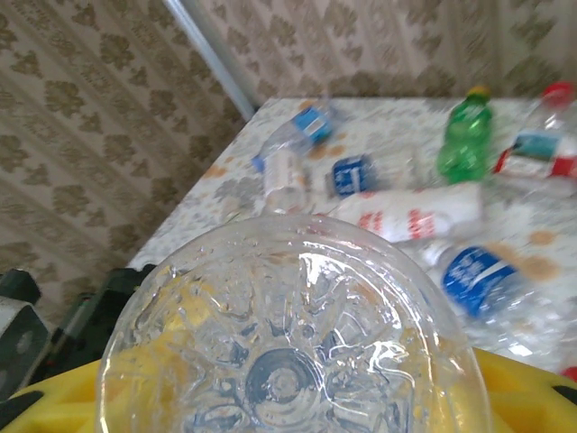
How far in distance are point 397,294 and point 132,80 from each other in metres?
0.808

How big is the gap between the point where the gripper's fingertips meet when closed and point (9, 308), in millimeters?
138

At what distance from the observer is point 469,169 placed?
439 mm

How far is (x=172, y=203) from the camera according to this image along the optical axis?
0.858 meters

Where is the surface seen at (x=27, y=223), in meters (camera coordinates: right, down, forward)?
(-0.494, 0.013, 0.651)

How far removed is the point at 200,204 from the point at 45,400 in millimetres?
711

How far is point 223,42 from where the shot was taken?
0.819 meters

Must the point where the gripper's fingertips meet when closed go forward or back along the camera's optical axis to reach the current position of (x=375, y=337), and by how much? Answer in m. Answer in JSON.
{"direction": "back", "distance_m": 0.021}

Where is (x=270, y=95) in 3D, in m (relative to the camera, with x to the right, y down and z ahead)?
(-0.051, -0.306, 0.889)

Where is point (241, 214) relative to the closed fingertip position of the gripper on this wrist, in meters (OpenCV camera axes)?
(-0.095, -0.039, 0.572)

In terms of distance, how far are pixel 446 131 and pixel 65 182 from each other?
68.9 cm

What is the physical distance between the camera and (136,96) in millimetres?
745

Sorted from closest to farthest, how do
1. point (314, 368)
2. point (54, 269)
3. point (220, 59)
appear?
point (314, 368) → point (54, 269) → point (220, 59)

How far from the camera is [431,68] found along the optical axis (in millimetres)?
580

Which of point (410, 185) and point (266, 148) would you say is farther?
point (266, 148)

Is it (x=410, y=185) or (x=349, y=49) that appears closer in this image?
(x=410, y=185)

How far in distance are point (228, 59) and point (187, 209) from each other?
38.1 centimetres

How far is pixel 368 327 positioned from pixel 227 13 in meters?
0.818

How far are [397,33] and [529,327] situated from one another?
466 mm

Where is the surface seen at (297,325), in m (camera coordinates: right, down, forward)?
(0.001, 0.023, 0.076)

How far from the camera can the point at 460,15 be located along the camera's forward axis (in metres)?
0.490

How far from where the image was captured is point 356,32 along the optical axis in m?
0.606

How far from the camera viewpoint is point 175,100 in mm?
810

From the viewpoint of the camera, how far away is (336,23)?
61.1cm

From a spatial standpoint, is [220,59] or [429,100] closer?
[429,100]

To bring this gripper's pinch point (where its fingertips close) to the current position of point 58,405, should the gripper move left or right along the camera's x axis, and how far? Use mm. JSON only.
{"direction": "left", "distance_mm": 41}

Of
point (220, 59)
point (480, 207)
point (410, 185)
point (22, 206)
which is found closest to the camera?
point (480, 207)
